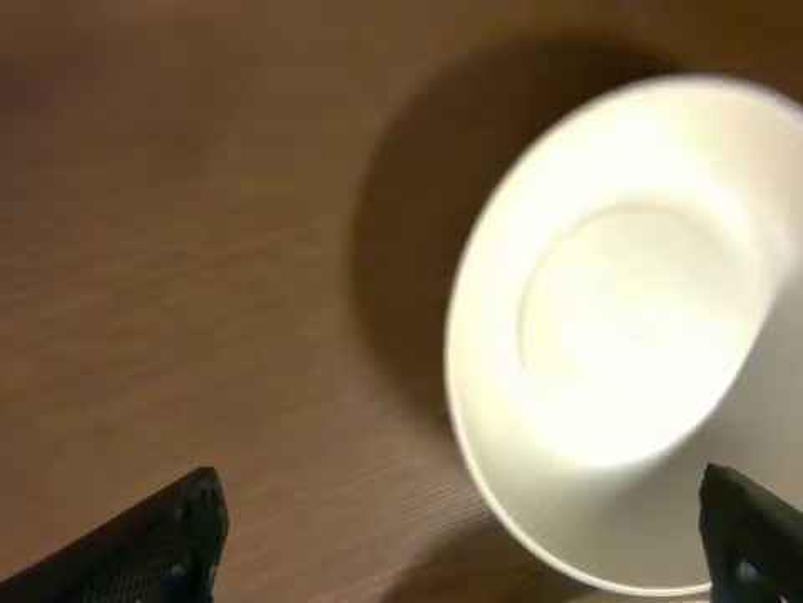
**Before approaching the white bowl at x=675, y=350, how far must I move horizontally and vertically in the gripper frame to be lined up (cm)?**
right by 10.6 cm, down by 5.8 cm

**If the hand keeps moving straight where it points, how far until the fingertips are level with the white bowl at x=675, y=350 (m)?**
0.154 m

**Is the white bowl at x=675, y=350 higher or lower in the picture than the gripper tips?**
higher

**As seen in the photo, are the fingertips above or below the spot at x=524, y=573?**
above

